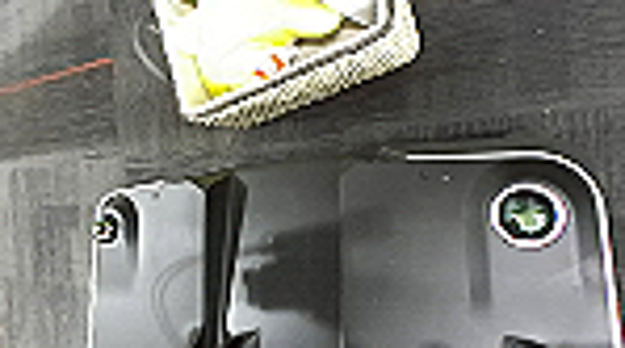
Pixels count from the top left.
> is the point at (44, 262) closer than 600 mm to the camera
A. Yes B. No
B.
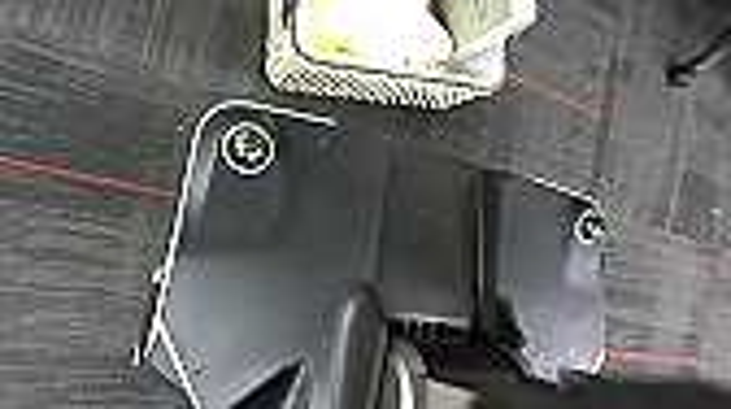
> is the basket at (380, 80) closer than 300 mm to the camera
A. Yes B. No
B.
